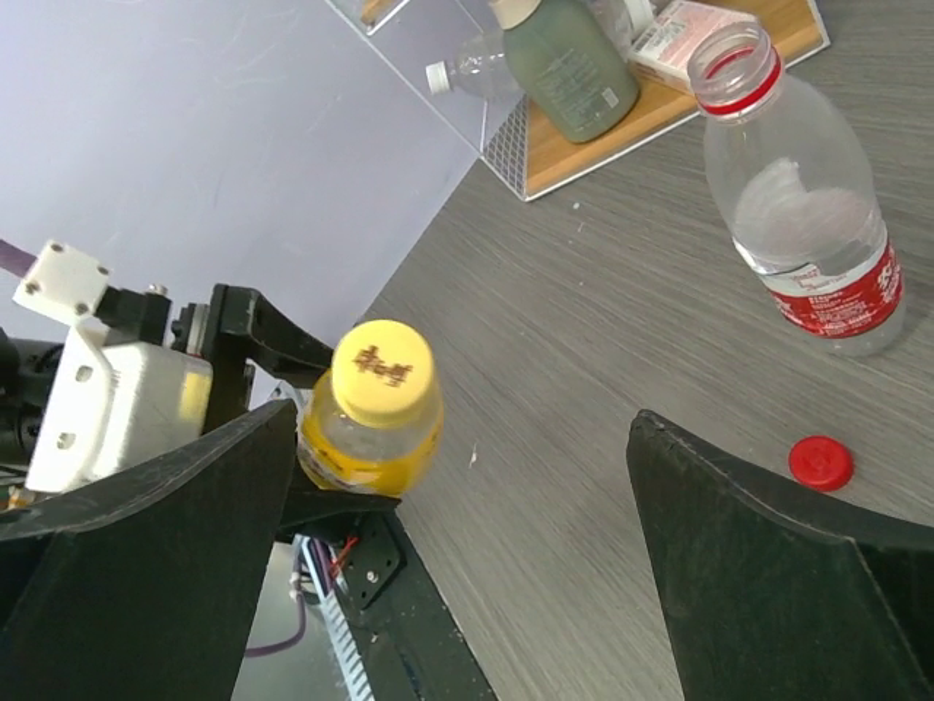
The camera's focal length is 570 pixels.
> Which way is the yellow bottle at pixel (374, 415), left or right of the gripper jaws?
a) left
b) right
a
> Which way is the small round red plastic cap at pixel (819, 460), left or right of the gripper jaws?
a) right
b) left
a
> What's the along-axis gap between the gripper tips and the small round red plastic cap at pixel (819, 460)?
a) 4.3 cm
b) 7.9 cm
b
